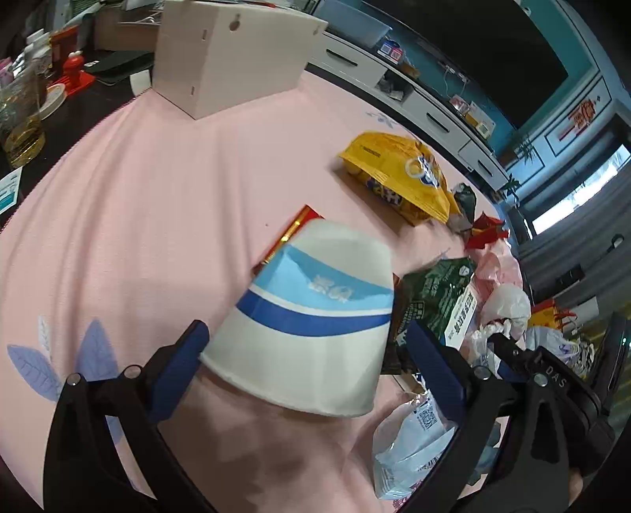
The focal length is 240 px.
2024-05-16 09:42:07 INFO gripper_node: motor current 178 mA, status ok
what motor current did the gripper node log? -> it logged 178 mA.
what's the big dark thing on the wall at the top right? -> it looks like a large flat-screen tv.
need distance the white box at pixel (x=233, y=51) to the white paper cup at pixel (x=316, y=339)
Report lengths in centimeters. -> 23.9
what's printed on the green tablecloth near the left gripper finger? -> the tablecloth is actually pink, and it has bluish-purple leaves printed there.
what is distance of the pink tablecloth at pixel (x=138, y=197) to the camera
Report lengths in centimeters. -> 14.0
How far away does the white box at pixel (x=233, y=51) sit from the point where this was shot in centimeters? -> 15.6
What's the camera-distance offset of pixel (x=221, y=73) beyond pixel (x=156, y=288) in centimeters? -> 4.8
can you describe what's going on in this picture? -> a black two-fingered gripper is reaching over a table covered with a pink cloth. there's a paper cup lying on it along with a bunch of snack packets, plastic bags and a white box. behind the table you can see a long white cabinet and a big dark tv on a teal wall.
